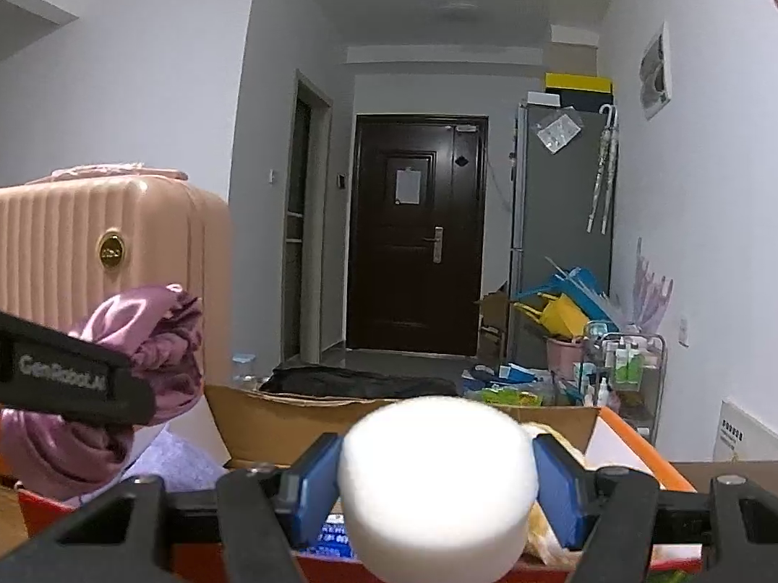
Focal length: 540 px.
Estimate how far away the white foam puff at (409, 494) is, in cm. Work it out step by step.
Physical span ≈ 4.7 cm
Edges: (340, 494), (536, 494)
Span in the image = 536 - 340 = 196 px
Depth = focal length × physical span / span in the image = 540 × 4.7 / 196 = 12.9 cm
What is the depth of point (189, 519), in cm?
8.6
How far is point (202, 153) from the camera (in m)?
2.461
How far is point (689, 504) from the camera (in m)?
0.091
